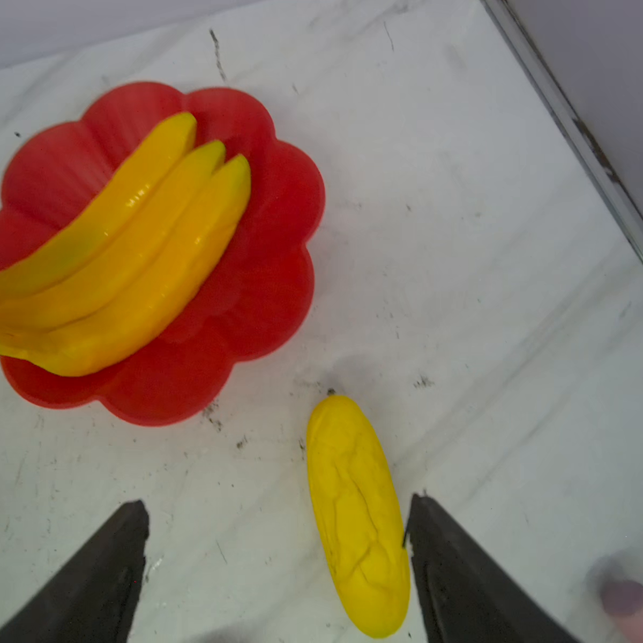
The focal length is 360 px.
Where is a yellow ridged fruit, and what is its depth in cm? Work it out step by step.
Position in the image: (352, 492)
Endpoints: (318, 526), (399, 506)
Size in pixels = √((399 − 318)² + (526 − 506)²) = 83 px
Physical size ≈ 4.7 cm
Depth = focal length × physical size / size in pixels = 360 × 4.7 / 83 = 20.4 cm
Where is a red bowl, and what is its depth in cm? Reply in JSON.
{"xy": [245, 313], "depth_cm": 26.9}
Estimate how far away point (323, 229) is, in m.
0.304
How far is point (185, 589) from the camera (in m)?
0.232
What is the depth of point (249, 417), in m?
0.262
